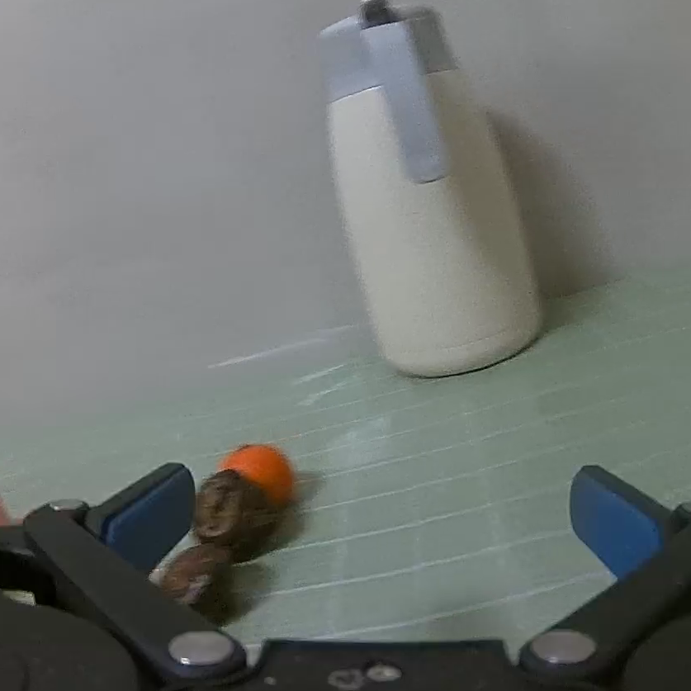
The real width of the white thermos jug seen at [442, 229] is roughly 4.8 inches.
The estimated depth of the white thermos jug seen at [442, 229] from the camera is 15.5 inches.
